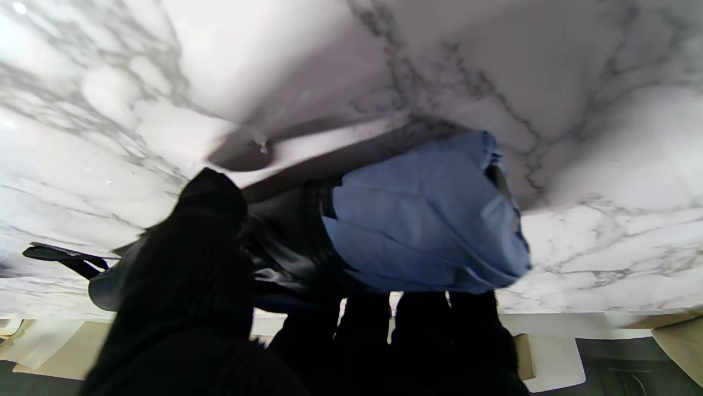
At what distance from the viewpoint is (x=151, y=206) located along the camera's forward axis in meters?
0.146

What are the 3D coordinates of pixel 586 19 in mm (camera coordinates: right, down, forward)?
(52, -41, 64)

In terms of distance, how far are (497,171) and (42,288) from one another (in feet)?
1.561

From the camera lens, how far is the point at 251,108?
8.8 cm

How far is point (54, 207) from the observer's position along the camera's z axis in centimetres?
14.9

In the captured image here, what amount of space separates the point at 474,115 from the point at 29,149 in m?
0.155

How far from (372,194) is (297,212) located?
25mm

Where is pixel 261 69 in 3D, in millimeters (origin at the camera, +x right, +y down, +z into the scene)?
(-21, -36, 76)

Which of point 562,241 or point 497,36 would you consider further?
point 562,241

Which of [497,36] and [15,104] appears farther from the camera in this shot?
[15,104]

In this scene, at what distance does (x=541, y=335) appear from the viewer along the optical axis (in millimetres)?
665

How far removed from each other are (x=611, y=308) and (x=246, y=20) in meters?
0.511

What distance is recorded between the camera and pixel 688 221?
15.2 centimetres

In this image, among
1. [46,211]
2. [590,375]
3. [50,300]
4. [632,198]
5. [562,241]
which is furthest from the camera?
[590,375]

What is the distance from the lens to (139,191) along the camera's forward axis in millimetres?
133

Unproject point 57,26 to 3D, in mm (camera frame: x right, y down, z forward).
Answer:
(-65, -42, 67)

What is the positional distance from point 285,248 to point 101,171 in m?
0.086

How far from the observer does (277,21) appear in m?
0.065

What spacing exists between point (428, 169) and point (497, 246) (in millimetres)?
25

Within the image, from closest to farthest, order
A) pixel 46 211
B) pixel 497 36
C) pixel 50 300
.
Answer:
pixel 497 36 → pixel 46 211 → pixel 50 300

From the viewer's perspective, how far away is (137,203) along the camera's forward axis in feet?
0.472

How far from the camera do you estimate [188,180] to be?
12.5cm

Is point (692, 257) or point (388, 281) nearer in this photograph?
point (388, 281)
